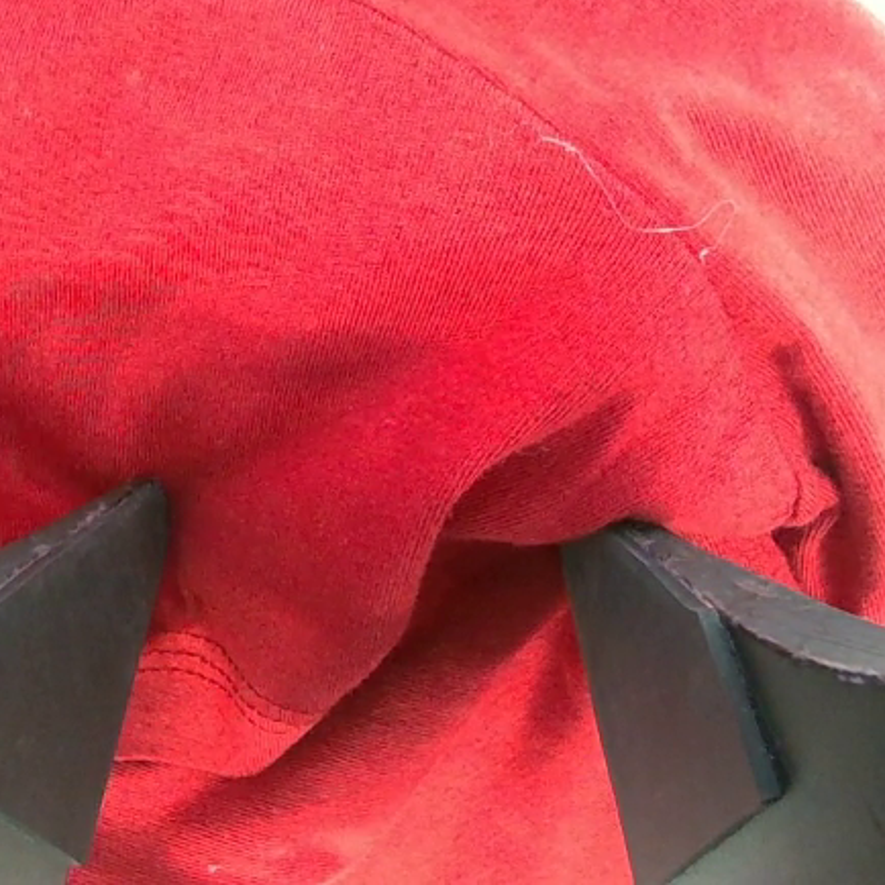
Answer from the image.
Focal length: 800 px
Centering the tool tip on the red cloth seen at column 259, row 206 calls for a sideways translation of 13 mm to the left.
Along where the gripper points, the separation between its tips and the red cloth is 16 mm.
